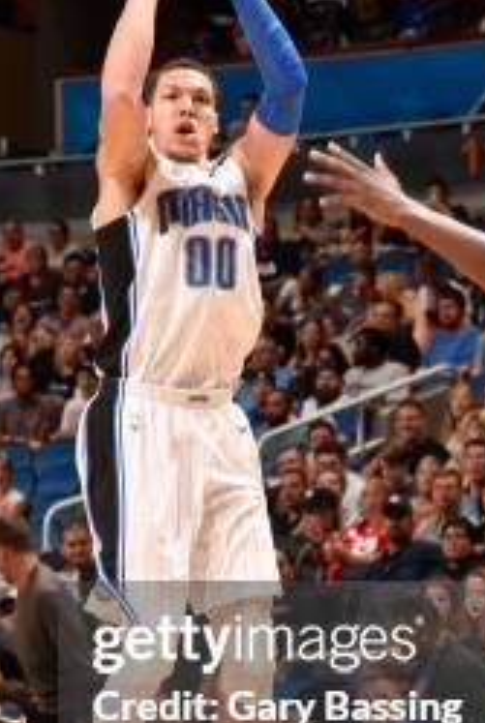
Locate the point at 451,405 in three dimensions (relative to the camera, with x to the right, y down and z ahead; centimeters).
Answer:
(112, 23, 1669)

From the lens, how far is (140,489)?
8.57 meters

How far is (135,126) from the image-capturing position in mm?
8483

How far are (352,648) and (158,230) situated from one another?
401cm

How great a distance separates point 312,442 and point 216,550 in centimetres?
773

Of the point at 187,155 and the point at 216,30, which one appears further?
the point at 216,30

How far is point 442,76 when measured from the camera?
24535 mm

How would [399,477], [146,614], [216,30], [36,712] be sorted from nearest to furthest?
[146,614]
[36,712]
[399,477]
[216,30]

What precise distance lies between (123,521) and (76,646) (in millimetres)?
4249

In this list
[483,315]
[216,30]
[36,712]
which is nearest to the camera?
[36,712]

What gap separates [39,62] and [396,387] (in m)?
12.1

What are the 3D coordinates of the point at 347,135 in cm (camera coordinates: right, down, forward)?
(77, -168, 2311)

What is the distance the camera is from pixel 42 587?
1246 centimetres

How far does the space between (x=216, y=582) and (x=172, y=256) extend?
926mm

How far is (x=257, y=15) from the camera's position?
8646mm

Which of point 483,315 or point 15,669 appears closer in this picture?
point 15,669

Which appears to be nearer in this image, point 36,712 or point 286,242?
point 36,712

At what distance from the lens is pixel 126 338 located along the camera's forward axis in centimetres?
866

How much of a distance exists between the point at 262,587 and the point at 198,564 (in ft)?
0.62

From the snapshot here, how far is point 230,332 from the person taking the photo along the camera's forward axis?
864cm

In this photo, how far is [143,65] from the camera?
8.35 m

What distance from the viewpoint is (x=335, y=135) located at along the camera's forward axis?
23567 millimetres

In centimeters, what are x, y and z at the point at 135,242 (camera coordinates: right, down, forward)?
(-29, -33, 852)
